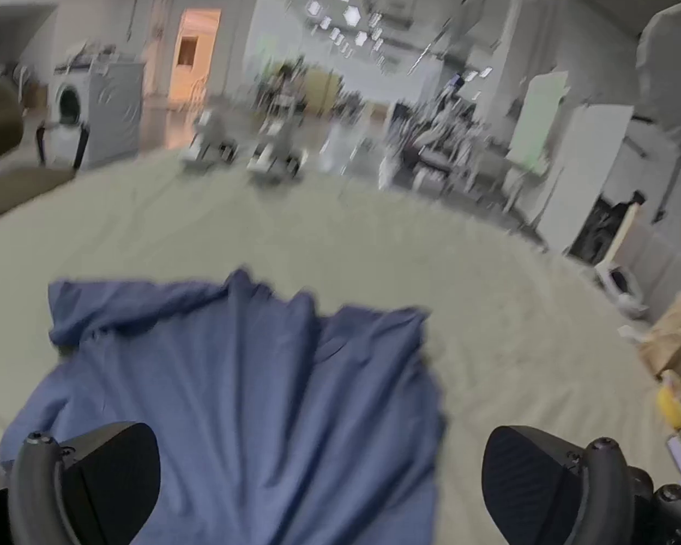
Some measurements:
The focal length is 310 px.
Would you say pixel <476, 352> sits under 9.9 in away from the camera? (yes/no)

No

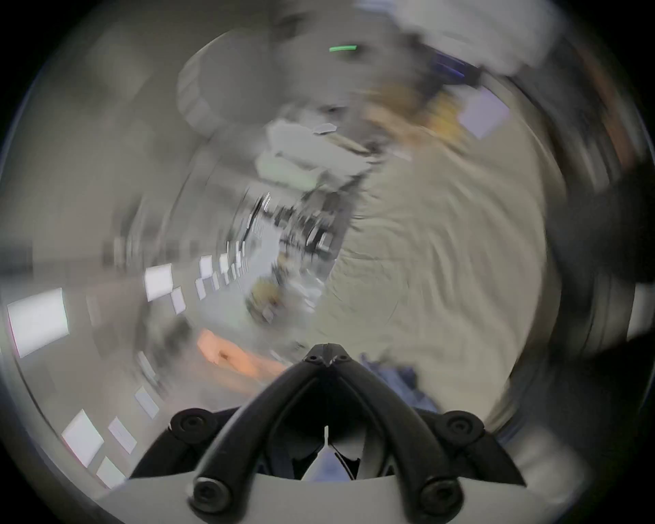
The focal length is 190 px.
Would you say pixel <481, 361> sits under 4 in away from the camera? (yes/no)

No

